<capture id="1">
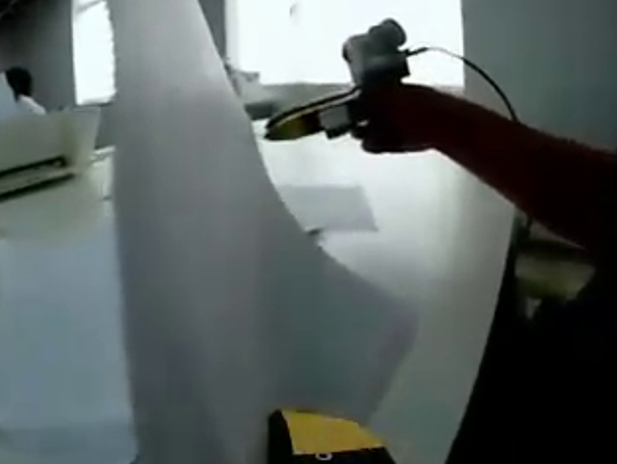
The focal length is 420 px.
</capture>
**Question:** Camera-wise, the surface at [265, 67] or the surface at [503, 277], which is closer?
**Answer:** Pretty sure it's the surface at [503, 277].

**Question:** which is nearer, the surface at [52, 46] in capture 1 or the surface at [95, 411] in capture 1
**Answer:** the surface at [95, 411] in capture 1

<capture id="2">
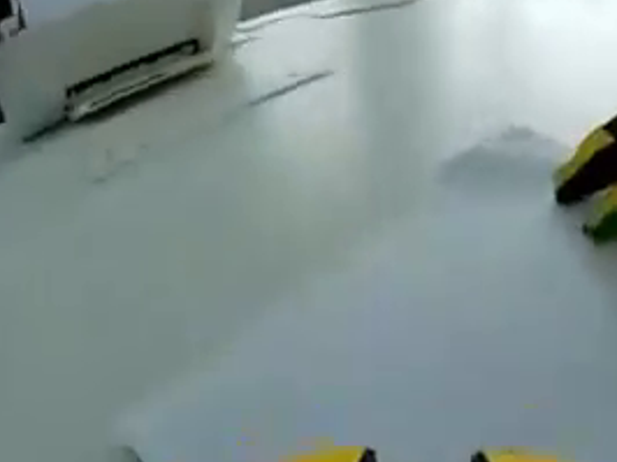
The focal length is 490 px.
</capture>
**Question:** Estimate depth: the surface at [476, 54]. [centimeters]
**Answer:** I'd estimate 50.5 centimetres.

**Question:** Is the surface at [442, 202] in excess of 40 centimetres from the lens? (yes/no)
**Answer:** no

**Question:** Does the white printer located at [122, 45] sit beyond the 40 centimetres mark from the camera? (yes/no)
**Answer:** yes

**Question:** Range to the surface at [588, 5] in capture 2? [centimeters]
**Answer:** Roughly 73.8 centimetres.

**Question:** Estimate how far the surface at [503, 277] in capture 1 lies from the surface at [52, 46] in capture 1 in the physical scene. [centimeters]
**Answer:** I'd say 540.0 centimetres.

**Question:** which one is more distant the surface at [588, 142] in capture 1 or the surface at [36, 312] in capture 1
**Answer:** The surface at [588, 142] in capture 1 is deeper.

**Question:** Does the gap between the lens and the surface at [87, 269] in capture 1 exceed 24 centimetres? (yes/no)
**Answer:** yes

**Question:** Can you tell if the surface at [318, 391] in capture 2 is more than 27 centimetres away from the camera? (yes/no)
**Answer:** no

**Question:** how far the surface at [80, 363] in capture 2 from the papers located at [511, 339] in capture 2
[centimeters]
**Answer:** Roughly 19.5 centimetres.

